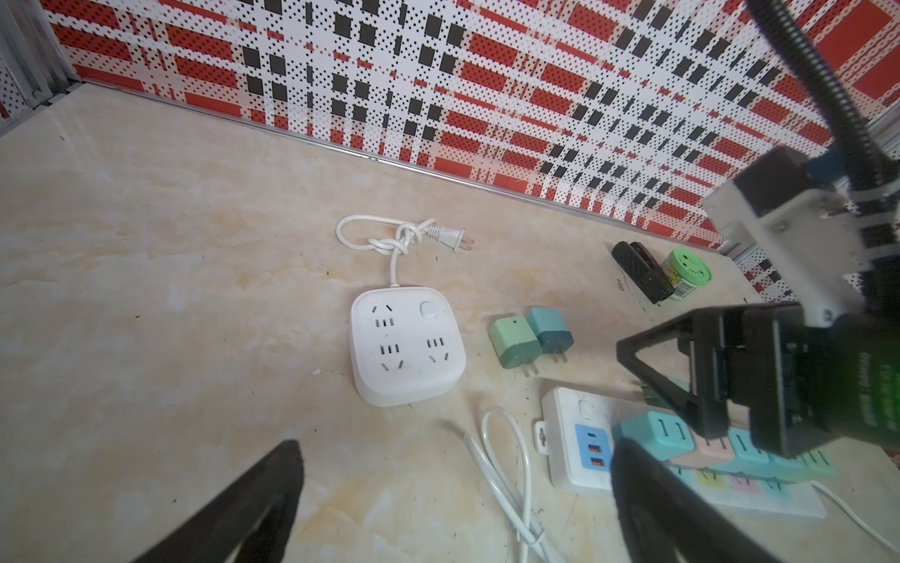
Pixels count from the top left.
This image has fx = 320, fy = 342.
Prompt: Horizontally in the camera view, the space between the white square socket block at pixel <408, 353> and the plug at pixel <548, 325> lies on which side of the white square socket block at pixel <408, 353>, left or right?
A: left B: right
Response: B

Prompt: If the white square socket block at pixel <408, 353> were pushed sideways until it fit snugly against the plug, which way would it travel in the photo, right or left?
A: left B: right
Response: B

